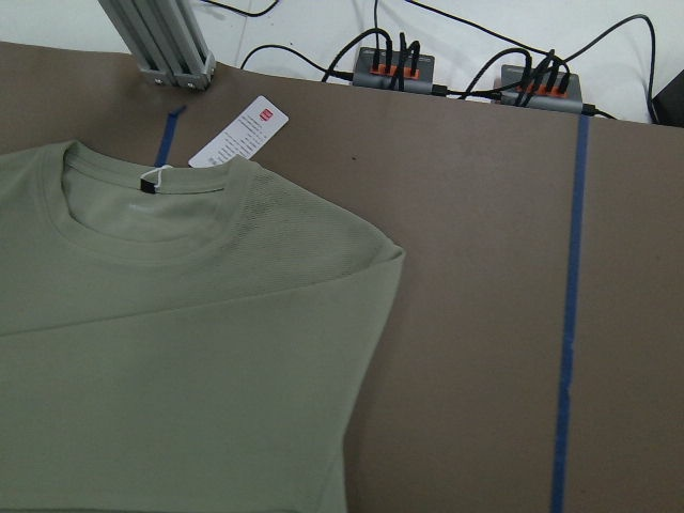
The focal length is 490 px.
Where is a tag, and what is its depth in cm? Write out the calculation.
Pixel: (243, 138)
Edges: (212, 165), (275, 108)
Apparent size = √((275 − 212)² + (165 − 108)²) = 85 px
Physical size ≈ 8.5 cm
Distance from the camera = focal length × physical size / apparent size = 490 × 8.5 / 85 = 49.0 cm
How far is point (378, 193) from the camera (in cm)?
46.9
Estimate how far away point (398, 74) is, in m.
0.565
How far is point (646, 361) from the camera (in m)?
0.426
